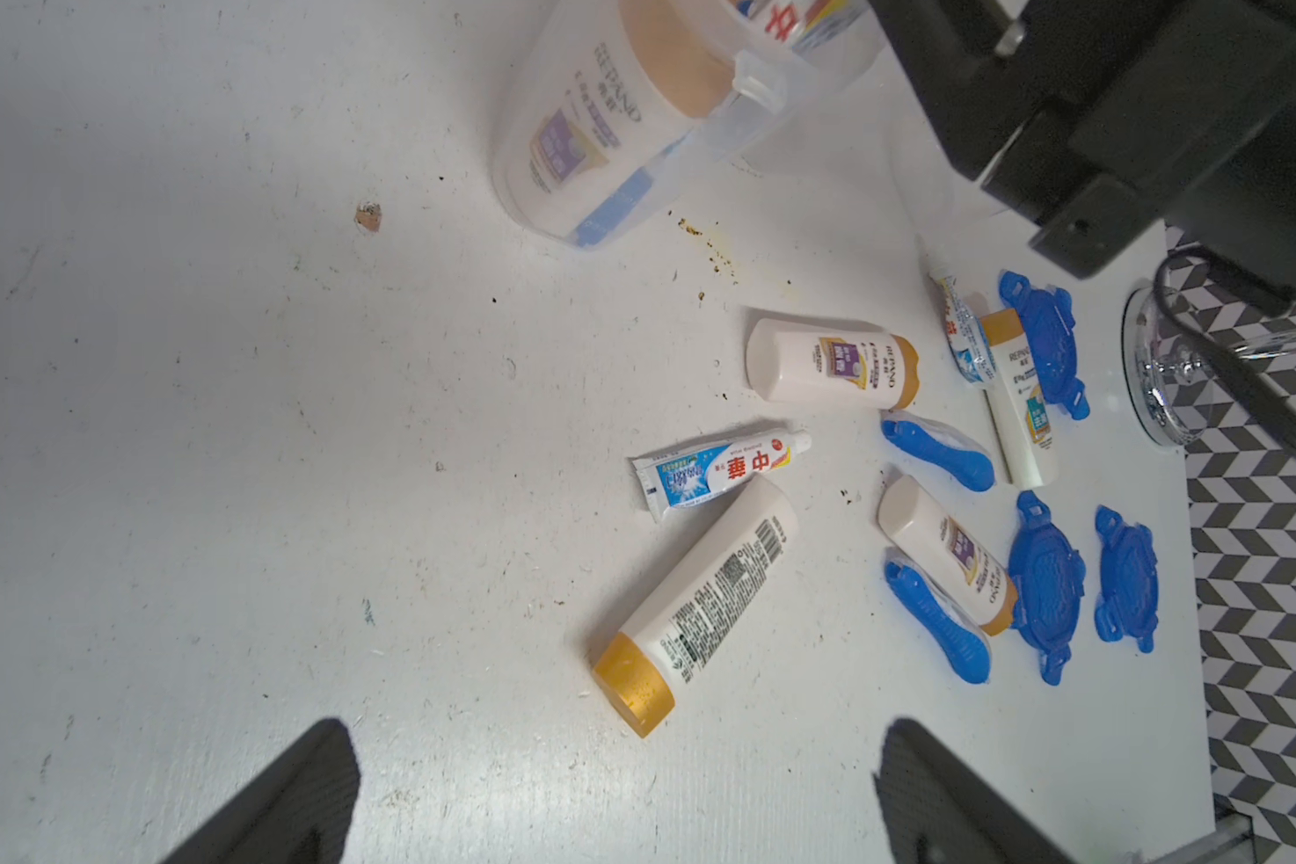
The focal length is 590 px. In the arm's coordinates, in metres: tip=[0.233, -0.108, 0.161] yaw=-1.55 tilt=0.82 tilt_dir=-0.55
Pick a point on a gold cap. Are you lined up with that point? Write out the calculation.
Gold cap: at (636, 686)
Going straight down, the gripper lands at: (387, 611)
Offset right in the picture ≈ 0.093 m
Offset up in the picture ≈ -0.031 m
Picture right, in the arm's axes = (cos(yaw), sin(yaw)) = (cos(-1.55), sin(-1.55)) = (0.021, -1.000)
Picture up, in the arm's axes = (-sin(yaw), cos(yaw)) = (1.000, 0.021)
Move = offset right · picture right + offset up · picture up = 0.093 · (0.021, -1.000) + (-0.031) · (1.000, 0.021) = (-0.029, -0.094) m
Target = tip + move = (0.233, -0.108) + (-0.029, -0.094) = (0.204, -0.202) m
Length of the move = √((-0.029)² + (-0.094)²) = 0.098 m
Lined up (within 0.02 m)? 0.098 ≥ 0.02, so no
